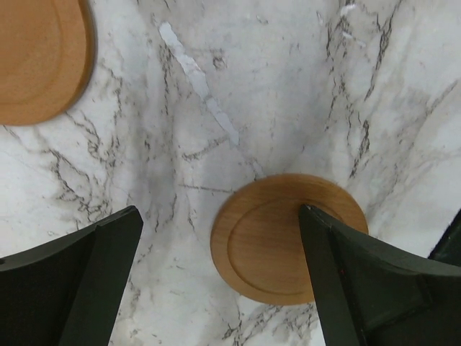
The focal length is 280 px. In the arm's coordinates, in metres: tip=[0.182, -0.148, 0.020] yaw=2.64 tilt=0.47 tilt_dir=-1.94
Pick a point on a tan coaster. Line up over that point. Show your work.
Tan coaster: at (47, 35)
Spot straight below the gripper: (221, 202)
Gap right in the picture: about -0.072 m
Gap up in the picture: about 0.084 m
Picture right, in the arm's axes = (cos(yaw), sin(yaw)) = (cos(2.64), sin(2.64)) = (-0.877, 0.481)
Picture up, in the arm's axes = (-sin(yaw), cos(yaw)) = (-0.481, -0.877)
Move = gap right * picture right + gap up * picture up = -0.072 * (-0.877, 0.481) + 0.084 * (-0.481, -0.877) = (0.023, -0.108) m
Target = tip + move = (0.182, -0.148) + (0.023, -0.108) = (0.205, -0.256) m
Distance to move = sqrt(0.023^2 + (-0.108)^2) = 0.110 m
Lined up before moving (within 0.02 m)? 0.110 >= 0.02, so no
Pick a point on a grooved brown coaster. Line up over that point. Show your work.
Grooved brown coaster: at (256, 246)
Spot straight below the gripper: (221, 202)
Gap right in the picture: about 0.021 m
Gap up in the picture: about -0.026 m
Picture right, in the arm's axes = (cos(yaw), sin(yaw)) = (cos(2.64), sin(2.64)) = (-0.877, 0.481)
Picture up, in the arm's axes = (-sin(yaw), cos(yaw)) = (-0.481, -0.877)
Move = gap right * picture right + gap up * picture up = 0.021 * (-0.877, 0.481) + (-0.026) * (-0.481, -0.877) = (-0.006, 0.033) m
Target = tip + move = (0.182, -0.148) + (-0.006, 0.033) = (0.176, -0.115) m
Distance to move = sqrt((-0.006)^2 + 0.033^2) = 0.034 m
Lined up before moving (within 0.02 m)? 0.034 >= 0.02, so no
